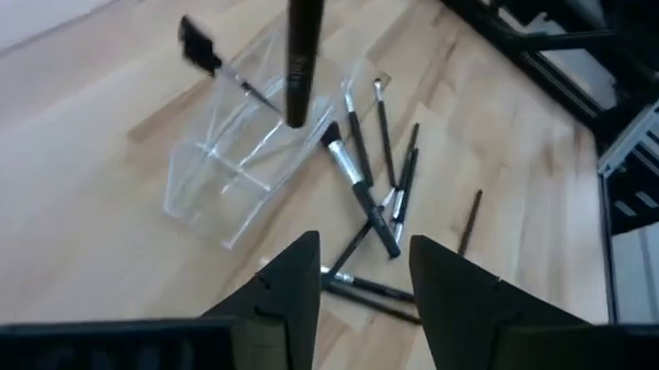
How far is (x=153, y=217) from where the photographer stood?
0.233 m

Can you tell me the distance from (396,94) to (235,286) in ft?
0.945

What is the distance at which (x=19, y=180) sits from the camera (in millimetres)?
210

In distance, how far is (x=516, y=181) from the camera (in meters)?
0.443

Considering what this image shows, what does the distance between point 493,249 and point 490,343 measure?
0.336m

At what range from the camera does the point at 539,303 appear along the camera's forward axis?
65 mm

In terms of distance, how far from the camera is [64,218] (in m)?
0.211

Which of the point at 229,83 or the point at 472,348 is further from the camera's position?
the point at 229,83

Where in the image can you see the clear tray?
(236, 174)

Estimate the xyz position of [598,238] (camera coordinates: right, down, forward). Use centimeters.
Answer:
(36.6, 7.2, 46.8)

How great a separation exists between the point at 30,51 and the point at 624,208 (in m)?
0.913

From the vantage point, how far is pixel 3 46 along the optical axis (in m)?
0.243

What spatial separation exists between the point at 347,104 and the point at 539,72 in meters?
0.439

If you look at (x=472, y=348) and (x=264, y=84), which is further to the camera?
(x=264, y=84)

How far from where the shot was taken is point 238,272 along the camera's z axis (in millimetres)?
240

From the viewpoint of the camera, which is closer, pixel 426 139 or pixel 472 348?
pixel 472 348

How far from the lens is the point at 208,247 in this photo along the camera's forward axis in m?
0.239

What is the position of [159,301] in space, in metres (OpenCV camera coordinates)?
(-0.101, 0.069, 0.212)
